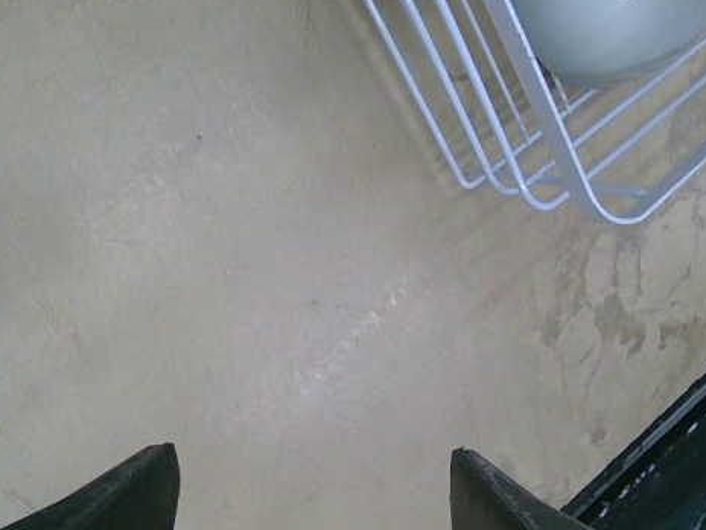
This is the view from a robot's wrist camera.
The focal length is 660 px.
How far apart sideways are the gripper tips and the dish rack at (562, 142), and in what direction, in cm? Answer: right by 8.3 cm
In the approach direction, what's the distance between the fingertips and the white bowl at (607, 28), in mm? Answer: approx. 216 mm
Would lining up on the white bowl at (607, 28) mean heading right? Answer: yes
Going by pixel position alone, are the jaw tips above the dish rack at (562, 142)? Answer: no
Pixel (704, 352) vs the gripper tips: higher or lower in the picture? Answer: higher
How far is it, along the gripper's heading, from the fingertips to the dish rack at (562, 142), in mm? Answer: approx. 125 mm
